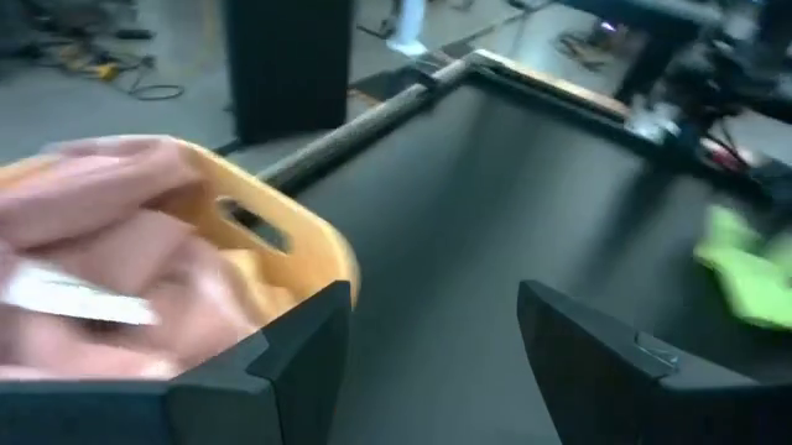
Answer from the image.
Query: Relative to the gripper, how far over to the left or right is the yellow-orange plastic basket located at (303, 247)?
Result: 6.5 cm left.
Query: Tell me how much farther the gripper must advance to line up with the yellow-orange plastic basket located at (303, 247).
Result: 11.2 cm.
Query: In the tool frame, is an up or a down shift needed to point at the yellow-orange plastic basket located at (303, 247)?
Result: Down.
